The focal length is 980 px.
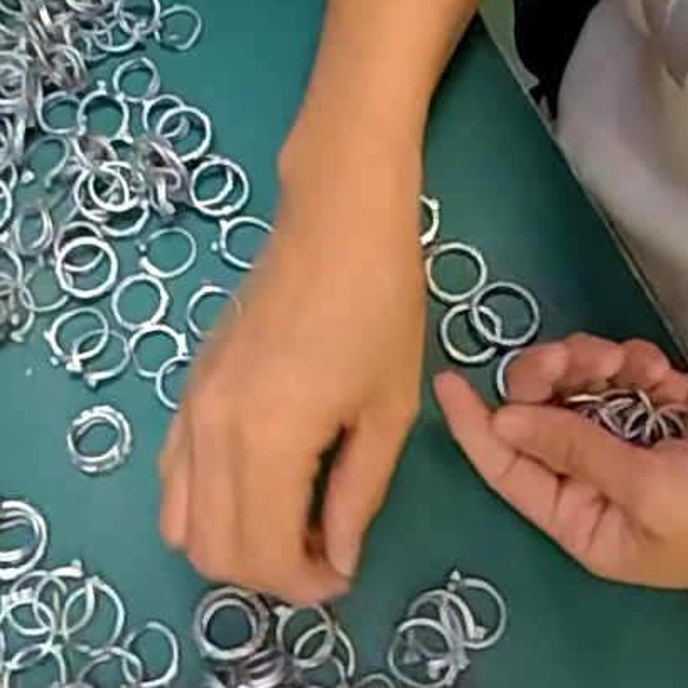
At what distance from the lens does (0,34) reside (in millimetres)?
404

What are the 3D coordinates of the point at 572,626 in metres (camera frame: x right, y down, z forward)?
(0.079, 0.095, 0.356)

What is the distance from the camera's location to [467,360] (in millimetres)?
361

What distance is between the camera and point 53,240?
37.9 centimetres

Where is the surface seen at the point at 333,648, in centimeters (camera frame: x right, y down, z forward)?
(-0.4, 9.7, 33.8)

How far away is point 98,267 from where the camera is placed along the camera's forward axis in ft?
1.241

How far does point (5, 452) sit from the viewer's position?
0.364 m

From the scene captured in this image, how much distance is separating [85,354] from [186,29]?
0.146m

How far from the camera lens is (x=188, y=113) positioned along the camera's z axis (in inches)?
15.26

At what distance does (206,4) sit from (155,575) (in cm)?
23.3

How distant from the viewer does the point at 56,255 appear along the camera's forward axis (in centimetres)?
37.5

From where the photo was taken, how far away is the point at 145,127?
392 mm

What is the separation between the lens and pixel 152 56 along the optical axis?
400 mm

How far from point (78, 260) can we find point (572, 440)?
0.197 metres

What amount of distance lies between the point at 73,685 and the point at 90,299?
0.436 feet

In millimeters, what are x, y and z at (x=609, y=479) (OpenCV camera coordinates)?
(77, 38, 293)
